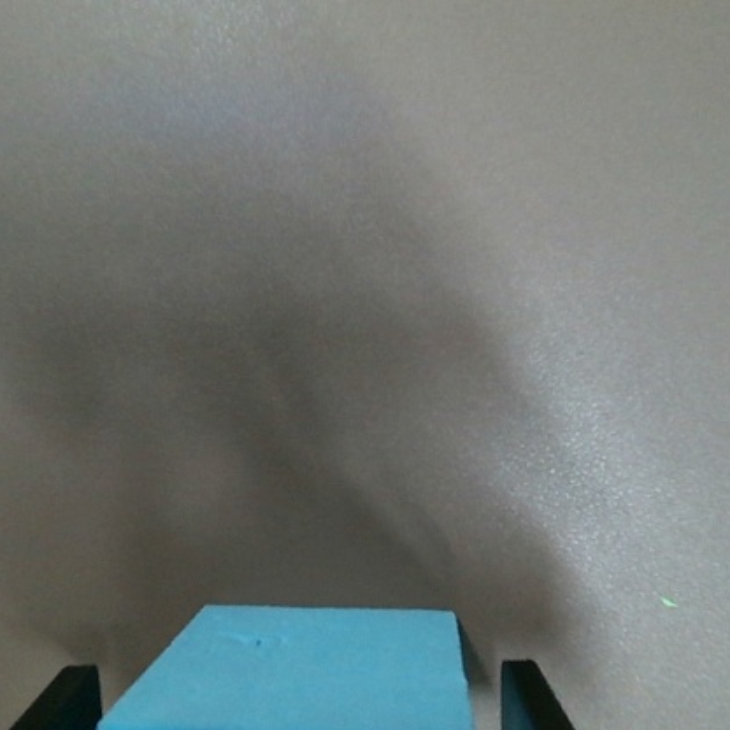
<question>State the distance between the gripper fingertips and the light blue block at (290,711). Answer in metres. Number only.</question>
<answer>0.056</answer>
